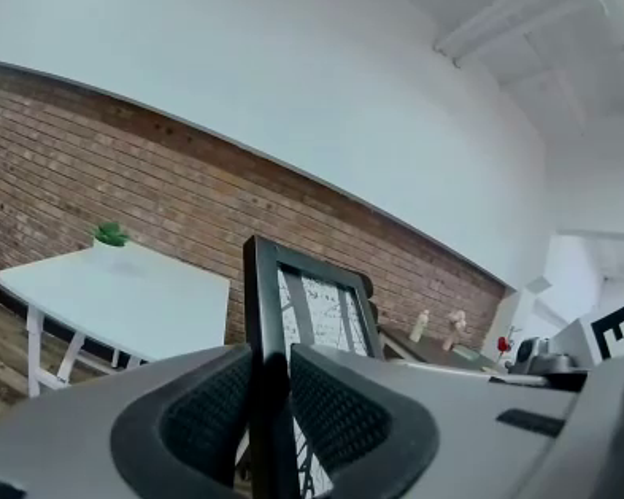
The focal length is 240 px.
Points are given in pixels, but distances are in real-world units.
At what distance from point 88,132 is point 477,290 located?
3058 mm

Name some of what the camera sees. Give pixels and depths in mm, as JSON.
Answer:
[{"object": "small potted plant", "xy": [110, 237], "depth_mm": 602}, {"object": "white table", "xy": [121, 293], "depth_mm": 571}]

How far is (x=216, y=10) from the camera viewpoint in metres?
0.859

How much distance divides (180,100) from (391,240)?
4.830 feet

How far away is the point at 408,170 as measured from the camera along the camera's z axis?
1388 mm

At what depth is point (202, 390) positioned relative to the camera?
7.5cm

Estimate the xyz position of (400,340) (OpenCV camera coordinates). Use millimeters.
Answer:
(549, 556, 1434)

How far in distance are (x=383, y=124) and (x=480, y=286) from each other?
1680 mm

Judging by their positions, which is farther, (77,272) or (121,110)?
(121,110)

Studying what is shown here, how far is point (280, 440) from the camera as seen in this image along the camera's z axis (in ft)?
0.332

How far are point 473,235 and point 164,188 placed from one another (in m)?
2.077

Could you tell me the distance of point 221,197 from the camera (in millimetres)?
1170

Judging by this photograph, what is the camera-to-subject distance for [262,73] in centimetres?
101.2

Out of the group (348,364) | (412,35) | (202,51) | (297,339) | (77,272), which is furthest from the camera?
(412,35)

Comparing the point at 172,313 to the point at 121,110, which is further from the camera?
the point at 121,110

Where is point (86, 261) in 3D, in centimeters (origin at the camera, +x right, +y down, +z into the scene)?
(-75.5, 6.0, 60.0)

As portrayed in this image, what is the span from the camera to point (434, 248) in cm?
172.3

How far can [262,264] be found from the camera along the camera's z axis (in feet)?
0.429
